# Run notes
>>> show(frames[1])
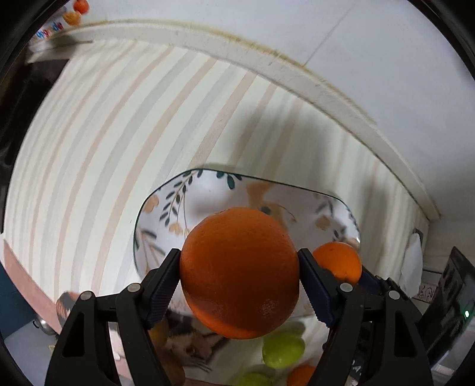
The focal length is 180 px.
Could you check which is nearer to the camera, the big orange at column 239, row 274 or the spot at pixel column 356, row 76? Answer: the big orange at column 239, row 274
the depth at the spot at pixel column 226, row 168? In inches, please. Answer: 8.0 in
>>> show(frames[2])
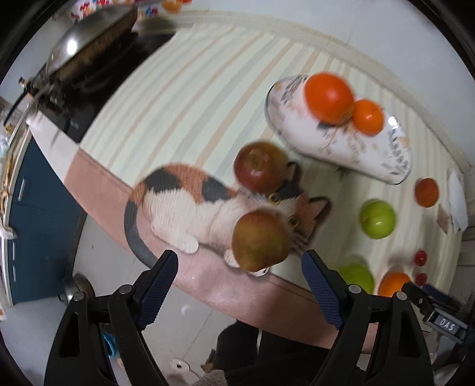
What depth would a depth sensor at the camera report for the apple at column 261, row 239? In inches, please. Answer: 6.8 in
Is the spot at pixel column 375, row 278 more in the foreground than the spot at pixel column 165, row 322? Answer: yes
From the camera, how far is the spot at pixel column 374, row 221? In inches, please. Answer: 7.2 in
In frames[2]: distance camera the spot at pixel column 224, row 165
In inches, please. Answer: 9.7 in
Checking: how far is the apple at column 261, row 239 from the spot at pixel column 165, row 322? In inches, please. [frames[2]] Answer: 45.6 in
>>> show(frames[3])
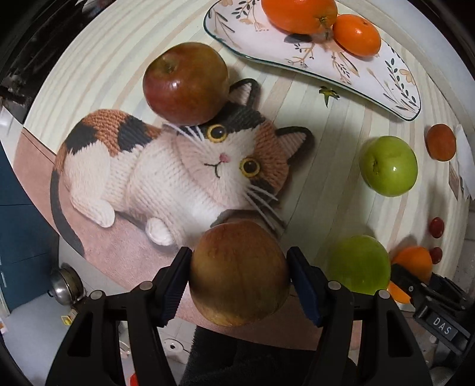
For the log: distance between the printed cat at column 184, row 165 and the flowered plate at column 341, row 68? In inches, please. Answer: 7.5 in
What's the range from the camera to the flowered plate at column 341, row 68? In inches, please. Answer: 5.2 in
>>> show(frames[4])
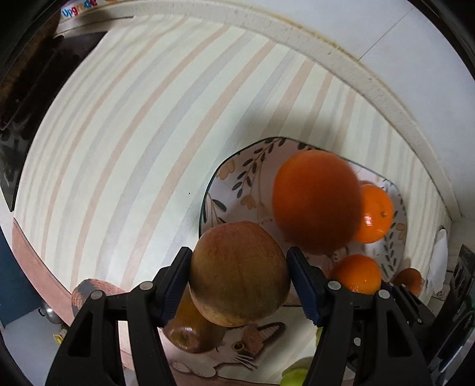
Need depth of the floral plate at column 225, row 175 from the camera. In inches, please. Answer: 6.0 in
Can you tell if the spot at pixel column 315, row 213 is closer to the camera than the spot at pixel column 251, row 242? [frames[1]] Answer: no
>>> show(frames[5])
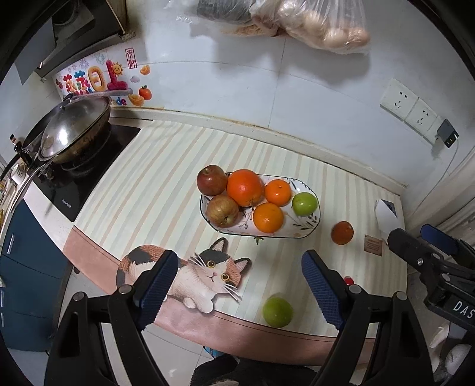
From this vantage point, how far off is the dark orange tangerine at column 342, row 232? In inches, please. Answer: 13.9 in
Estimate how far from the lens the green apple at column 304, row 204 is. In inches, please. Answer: 14.8 in
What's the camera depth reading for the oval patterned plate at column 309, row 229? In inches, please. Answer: 14.9 in
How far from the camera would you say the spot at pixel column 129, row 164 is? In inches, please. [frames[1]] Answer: 7.2 in
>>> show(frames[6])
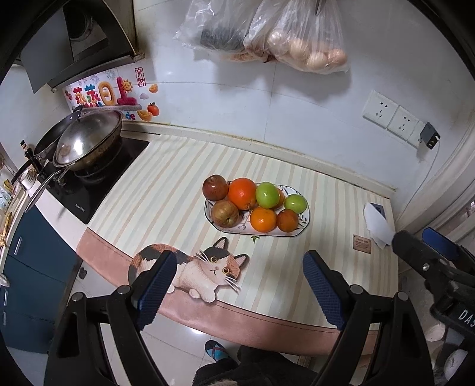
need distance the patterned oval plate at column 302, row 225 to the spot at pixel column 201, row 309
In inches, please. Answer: 12.4 in
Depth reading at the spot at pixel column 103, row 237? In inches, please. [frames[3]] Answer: 5.4 in
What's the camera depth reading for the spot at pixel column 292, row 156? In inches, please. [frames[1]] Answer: 8.7 in
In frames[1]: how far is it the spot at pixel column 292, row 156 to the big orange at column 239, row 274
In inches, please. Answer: 7.1 in
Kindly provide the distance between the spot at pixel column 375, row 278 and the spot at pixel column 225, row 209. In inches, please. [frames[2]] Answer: 10.1 in
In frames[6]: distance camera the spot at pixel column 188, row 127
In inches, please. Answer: 24.5 in
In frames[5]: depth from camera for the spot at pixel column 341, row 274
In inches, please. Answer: 13.7 in
